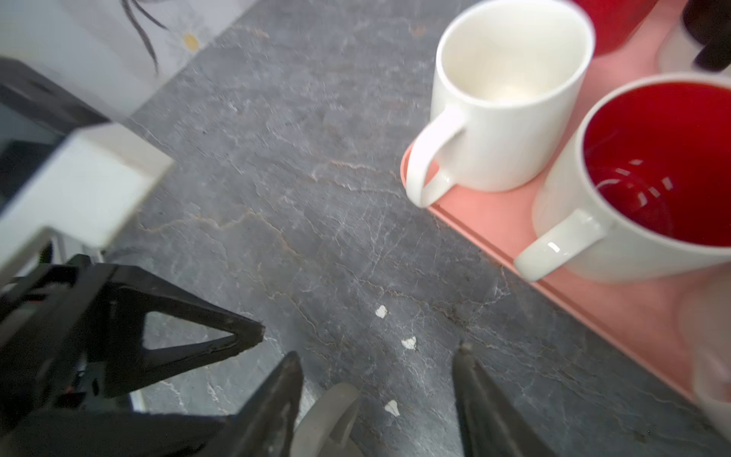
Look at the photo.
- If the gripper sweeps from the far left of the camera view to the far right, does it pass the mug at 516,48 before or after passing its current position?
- After
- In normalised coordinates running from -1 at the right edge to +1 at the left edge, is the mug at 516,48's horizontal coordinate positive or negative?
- Negative
